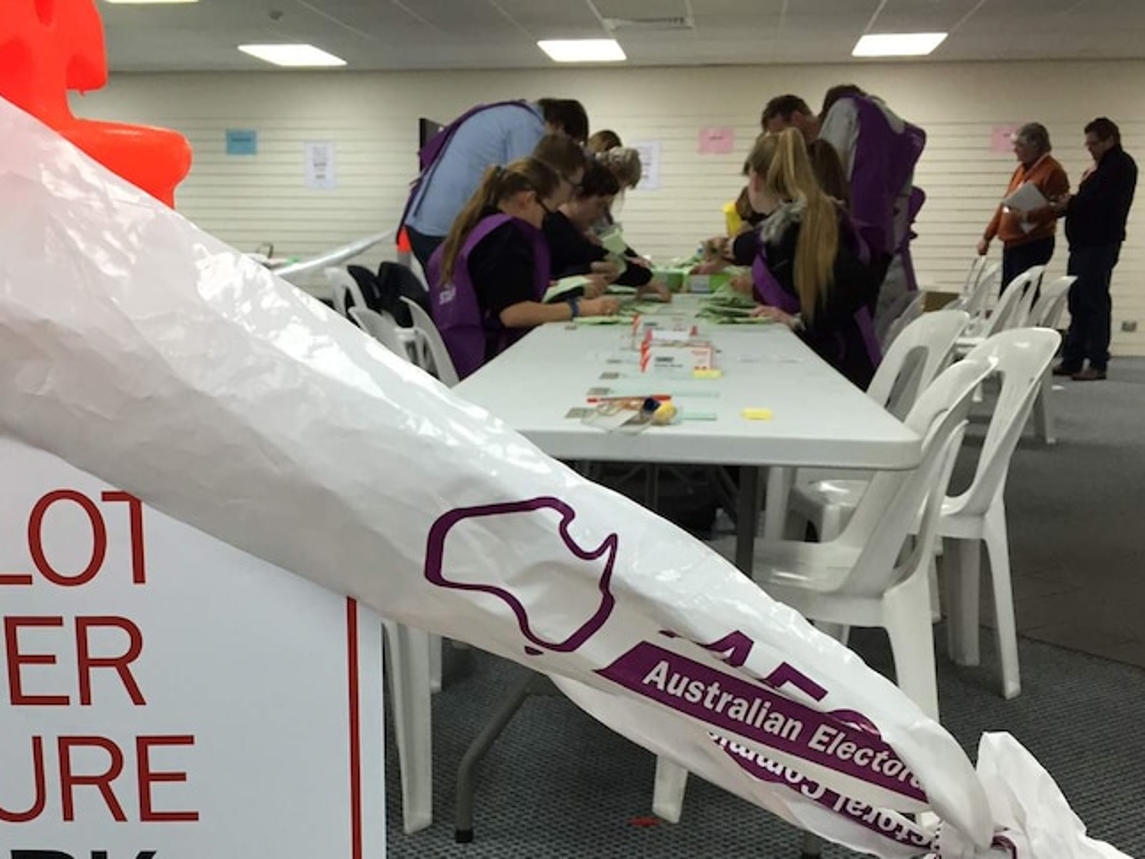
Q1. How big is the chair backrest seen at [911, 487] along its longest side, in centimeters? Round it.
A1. 60cm.

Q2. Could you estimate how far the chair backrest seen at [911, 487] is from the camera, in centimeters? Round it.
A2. 360cm.

